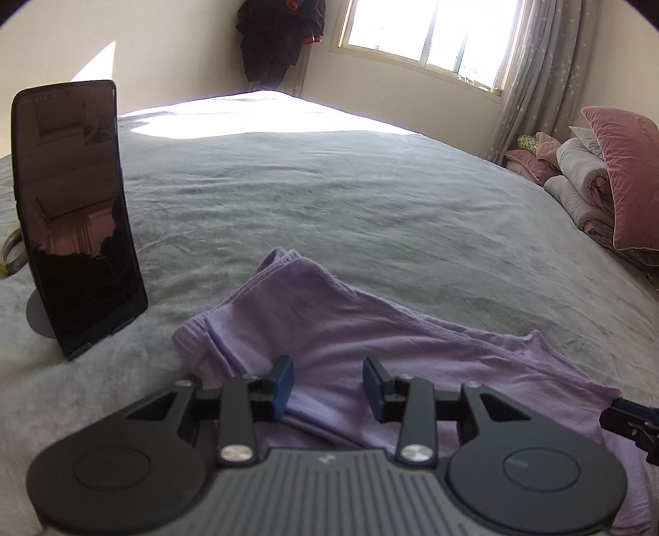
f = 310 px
front-most of the surface at 92,415, the grey bedspread at 330,194 = The surface at 92,415.
estimated depth of the dark phone at 74,215 = 13.2 centimetres.
the lilac garment at 371,338 camera distance = 17.7 centimetres.
additional distance the surface at 422,343 beyond the surface at 367,372 = 5.0 centimetres.
the lilac garment at 371,338 distance from the grey bedspread at 330,194 = 26.8 centimetres.
depth to the surface at 377,110 = 213.5 centimetres.
viewer distance to the surface at 368,67 = 195.9 centimetres.
measured distance the surface at 368,67 to the dark phone at 74,215 = 255.5 centimetres.
